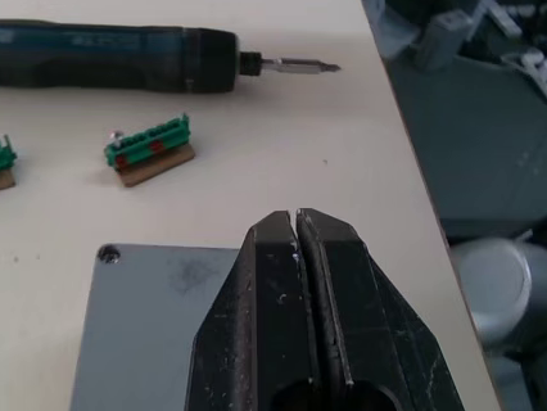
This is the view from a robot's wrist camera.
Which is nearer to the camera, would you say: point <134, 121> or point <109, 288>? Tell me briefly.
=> Point <109, 288> is closest.
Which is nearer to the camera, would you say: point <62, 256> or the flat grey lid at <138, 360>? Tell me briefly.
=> The flat grey lid at <138, 360> is closest.
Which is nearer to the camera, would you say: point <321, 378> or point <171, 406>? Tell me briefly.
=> Point <321, 378> is closest.
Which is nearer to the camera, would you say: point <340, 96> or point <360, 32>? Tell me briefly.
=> Point <340, 96> is closest.
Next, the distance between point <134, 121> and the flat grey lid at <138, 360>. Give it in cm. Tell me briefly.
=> Somewhere around 16.9 centimetres.
